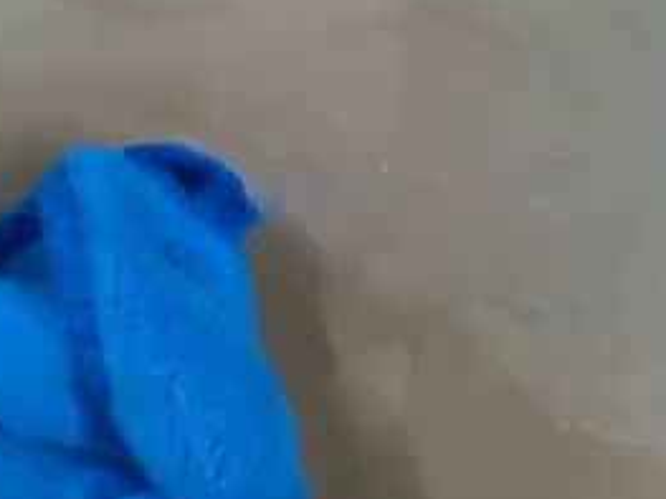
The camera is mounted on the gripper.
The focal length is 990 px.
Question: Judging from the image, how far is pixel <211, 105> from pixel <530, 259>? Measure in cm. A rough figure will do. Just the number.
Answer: 6

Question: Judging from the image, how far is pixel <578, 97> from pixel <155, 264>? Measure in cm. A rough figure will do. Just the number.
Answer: 8

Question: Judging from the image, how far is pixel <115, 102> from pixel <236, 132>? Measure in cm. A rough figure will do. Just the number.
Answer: 2

